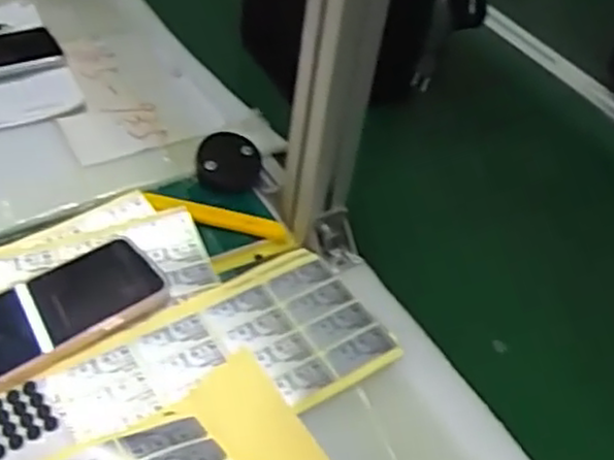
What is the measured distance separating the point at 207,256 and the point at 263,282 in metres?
0.056

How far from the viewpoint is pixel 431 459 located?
48.7cm

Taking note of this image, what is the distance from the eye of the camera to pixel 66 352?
519 millimetres

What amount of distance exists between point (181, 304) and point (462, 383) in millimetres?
219

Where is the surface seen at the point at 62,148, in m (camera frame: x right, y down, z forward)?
(-0.227, -0.076, 0.689)

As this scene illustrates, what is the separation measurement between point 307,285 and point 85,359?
175 mm

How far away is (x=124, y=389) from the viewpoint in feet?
1.672

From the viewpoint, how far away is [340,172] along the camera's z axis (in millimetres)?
598

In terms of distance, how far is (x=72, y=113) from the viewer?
2.344ft

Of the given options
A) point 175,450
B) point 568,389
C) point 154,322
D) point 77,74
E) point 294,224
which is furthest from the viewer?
point 568,389

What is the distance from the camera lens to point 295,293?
1.905 feet

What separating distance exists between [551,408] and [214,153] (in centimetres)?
49.6

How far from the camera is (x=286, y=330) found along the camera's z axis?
1.829 ft

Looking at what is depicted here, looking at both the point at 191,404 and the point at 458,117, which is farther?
the point at 458,117

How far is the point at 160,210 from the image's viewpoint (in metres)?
0.635

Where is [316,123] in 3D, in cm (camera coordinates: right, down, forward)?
(0.7, -8.2, 56.7)

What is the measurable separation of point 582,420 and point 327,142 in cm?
49.6

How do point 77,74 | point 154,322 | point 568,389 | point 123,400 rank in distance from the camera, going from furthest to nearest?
point 568,389 > point 77,74 > point 154,322 > point 123,400

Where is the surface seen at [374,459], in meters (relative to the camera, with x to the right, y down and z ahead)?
(0.043, 0.148, 0.480)

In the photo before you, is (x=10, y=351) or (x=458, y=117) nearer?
(x=10, y=351)

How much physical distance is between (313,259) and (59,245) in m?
0.205

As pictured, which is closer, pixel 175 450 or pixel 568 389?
pixel 175 450

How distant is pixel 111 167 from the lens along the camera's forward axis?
66.7 cm
